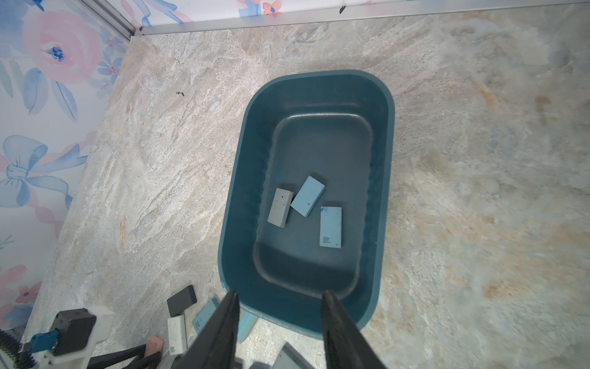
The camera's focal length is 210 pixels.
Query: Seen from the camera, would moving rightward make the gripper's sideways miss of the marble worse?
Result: No.
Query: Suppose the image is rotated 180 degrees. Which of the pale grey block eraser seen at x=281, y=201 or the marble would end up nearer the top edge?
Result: The marble.
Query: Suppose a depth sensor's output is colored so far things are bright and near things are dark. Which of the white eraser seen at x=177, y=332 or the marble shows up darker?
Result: The marble.
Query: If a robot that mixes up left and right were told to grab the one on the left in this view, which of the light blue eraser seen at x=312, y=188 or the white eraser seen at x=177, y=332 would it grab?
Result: The light blue eraser.
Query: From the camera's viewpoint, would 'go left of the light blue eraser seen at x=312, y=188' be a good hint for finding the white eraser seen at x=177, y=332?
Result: Yes.
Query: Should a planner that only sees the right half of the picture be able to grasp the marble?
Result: Yes.
